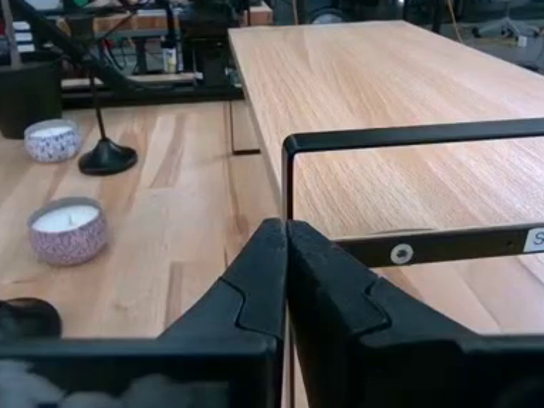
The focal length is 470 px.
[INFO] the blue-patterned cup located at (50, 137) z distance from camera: 540 millimeters.
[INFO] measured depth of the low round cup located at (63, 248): 366 millimeters.
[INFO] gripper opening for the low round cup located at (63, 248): 59 millimeters.
